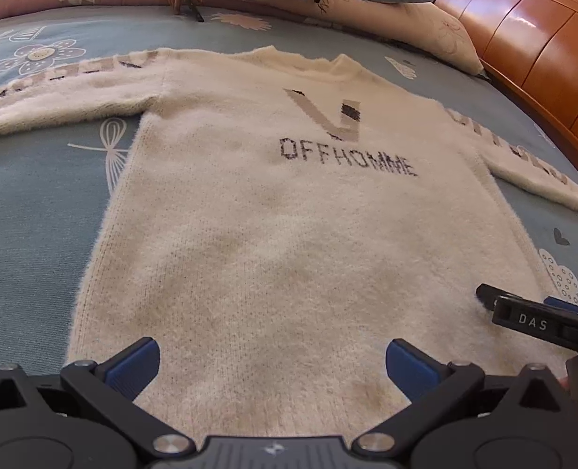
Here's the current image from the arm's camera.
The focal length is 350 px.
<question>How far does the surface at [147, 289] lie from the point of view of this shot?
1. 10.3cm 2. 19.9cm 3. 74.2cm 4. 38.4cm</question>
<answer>2</answer>
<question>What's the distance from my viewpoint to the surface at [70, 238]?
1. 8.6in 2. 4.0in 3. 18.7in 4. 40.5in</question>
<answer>1</answer>
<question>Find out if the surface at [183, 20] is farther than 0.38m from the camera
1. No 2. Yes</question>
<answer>2</answer>
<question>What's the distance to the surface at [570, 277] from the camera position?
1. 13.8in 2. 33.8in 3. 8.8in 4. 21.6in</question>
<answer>1</answer>
